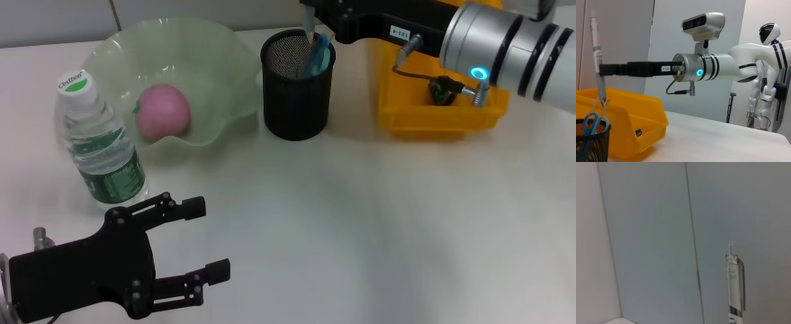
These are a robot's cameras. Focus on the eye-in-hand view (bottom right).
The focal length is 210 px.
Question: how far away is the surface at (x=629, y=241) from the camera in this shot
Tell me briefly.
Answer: Close to 66 centimetres.

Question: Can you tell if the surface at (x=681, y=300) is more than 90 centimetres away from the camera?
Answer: No

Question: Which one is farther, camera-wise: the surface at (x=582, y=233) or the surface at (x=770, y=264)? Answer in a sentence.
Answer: The surface at (x=582, y=233), it's more distant.

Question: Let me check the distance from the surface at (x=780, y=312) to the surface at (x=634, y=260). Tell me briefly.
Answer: Looks like 44 centimetres.

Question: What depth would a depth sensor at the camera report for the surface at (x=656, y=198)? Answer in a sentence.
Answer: It's about 54 centimetres away.

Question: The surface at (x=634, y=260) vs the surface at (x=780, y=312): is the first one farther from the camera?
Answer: Yes

